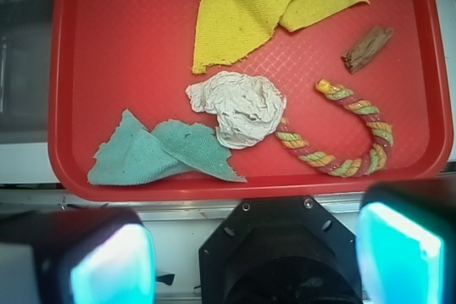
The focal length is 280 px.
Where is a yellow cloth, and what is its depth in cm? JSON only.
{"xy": [255, 9], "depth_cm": 29.0}
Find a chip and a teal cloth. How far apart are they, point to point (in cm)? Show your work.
Chip: pixel (369, 48), depth ≈ 29.0 cm
Teal cloth: pixel (157, 152), depth ≈ 26.0 cm
Offset in the image plane ≈ 23.5 cm
Depth offset = 29.0 - 26.0 = 3.0 cm
Total distance = √(offset in the image plane² + depth offset²) = √(23.5² + 3.0²) = 23.7 cm
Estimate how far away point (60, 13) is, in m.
0.288
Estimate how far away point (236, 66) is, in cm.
29.3
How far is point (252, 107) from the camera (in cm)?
25.3
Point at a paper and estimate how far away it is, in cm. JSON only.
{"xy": [239, 108], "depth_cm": 25.1}
